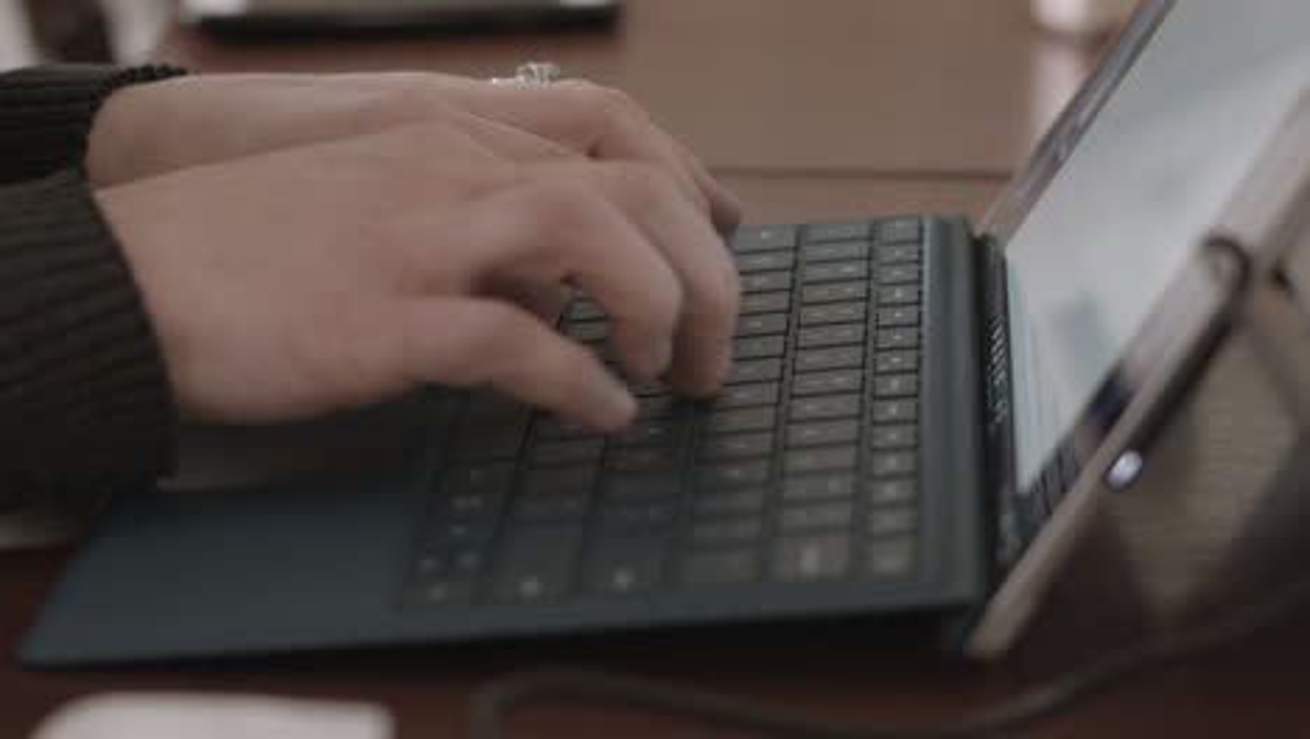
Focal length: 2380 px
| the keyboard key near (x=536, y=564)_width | 0.016 m |
